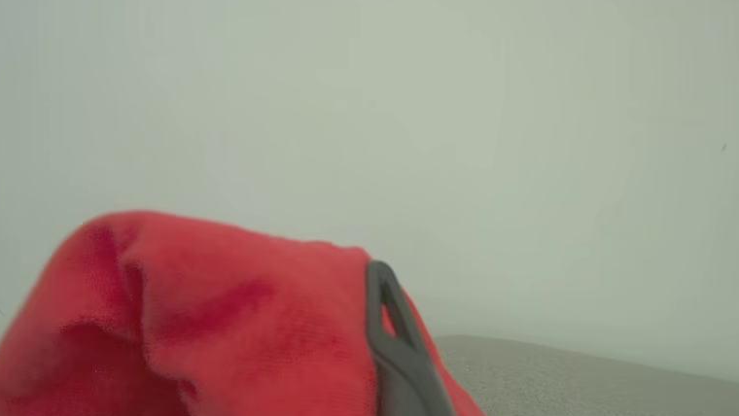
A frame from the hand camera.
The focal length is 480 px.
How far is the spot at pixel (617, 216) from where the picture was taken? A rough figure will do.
55 centimeters.
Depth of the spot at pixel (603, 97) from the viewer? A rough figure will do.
Its depth is about 51 centimeters.
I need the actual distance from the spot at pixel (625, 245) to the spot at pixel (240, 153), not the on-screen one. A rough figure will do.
About 45 centimeters apart.
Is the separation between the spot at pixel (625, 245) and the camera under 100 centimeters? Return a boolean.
True
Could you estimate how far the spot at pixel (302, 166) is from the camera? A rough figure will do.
Roughly 54 centimeters from the viewpoint.
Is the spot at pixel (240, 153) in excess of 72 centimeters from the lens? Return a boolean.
False
